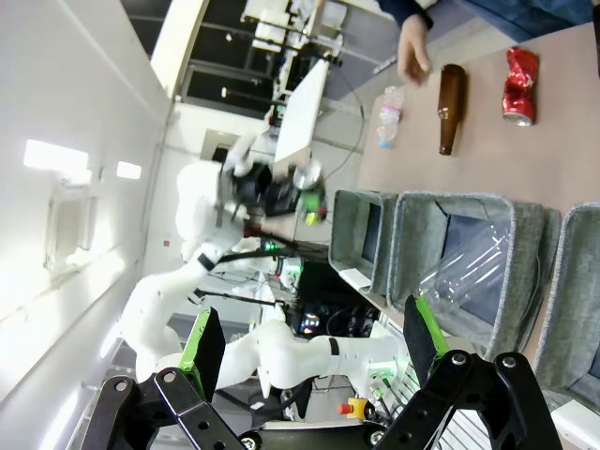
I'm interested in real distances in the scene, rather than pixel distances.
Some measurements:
### how far is it the spot at column 441, row 248 to the spot at column 149, row 261
Approximately 17.0 feet.

### Is the camera more than 20 feet away from the spot at column 91, row 336? True or false?
False.

### What's the depth of the spot at column 109, row 261 in this frame?
Approximately 11.7 feet.

### What depth would a depth sensor at the camera report for the spot at column 149, row 261?
Approximately 16.7 feet.

### What's the camera's distance to the spot at column 42, row 143?
Approximately 6.6 feet.

### I'd like the distance from the camera to the spot at column 149, row 24.
Approximately 12.5 feet.

### Report the depth value at the spot at column 441, row 248.
Approximately 1.9 feet.

### Is the spot at column 105, row 218 at less than 30 feet from the camera? True or false?
True.

